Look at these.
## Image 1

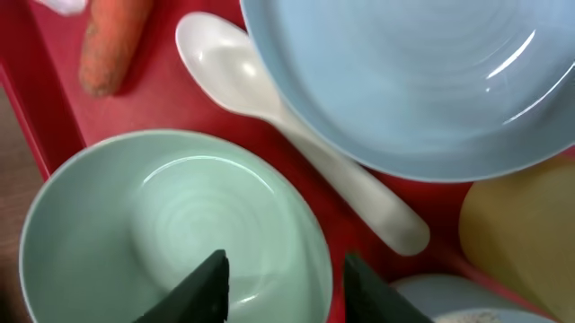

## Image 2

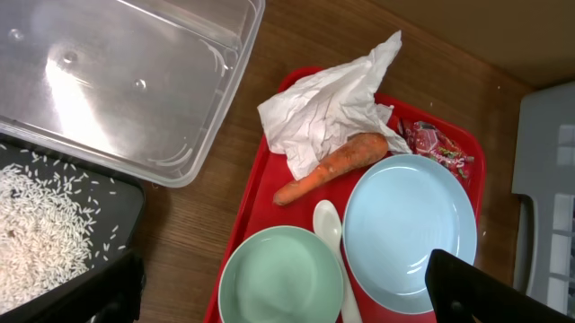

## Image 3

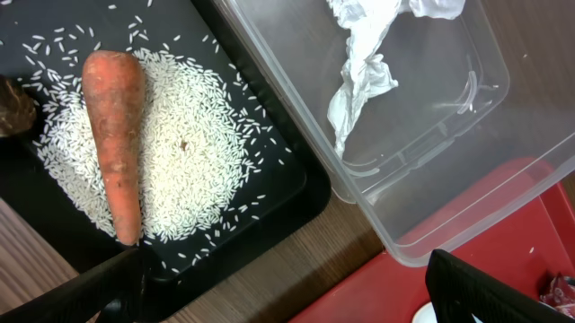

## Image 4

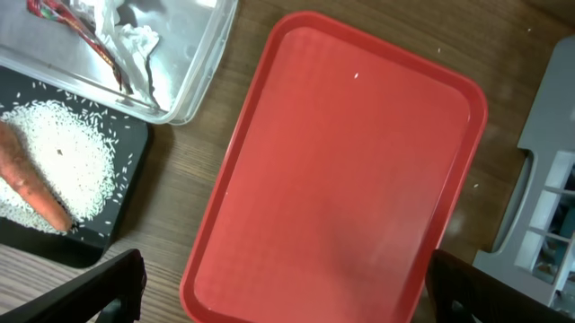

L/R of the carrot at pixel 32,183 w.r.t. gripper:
Left.
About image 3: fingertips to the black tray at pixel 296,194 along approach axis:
14.8 cm.
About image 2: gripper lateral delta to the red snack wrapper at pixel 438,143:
20.0 cm right.
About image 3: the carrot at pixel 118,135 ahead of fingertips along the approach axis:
11.5 cm.
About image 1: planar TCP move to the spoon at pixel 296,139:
0.5 cm right, 2.1 cm up.
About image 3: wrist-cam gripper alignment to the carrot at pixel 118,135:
11.5 cm left, 0.2 cm up.
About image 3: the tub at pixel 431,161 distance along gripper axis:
17.4 cm.
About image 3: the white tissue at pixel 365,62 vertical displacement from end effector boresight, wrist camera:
4.6 cm up.
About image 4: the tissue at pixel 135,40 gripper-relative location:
17.4 cm left, 5.1 cm up, 28.6 cm forward.
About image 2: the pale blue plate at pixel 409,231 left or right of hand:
Right.
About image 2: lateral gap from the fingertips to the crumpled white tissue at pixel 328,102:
4.5 cm right.
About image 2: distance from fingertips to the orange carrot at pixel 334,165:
23.2 cm.
